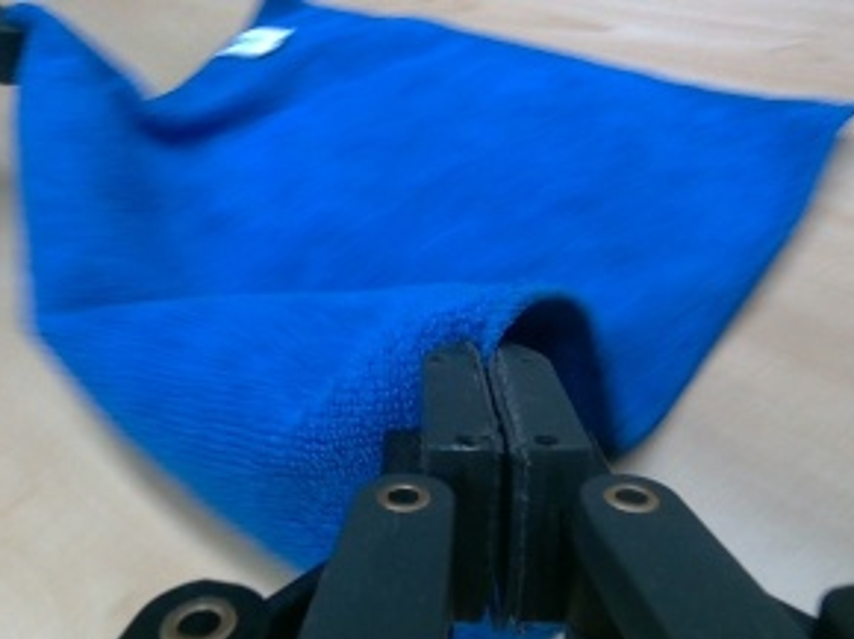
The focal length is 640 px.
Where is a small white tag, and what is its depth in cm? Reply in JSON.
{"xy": [260, 39], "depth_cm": 32.4}
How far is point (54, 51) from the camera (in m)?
0.26
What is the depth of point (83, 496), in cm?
18.6
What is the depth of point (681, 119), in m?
0.22
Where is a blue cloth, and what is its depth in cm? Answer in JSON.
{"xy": [401, 186], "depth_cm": 23.4}
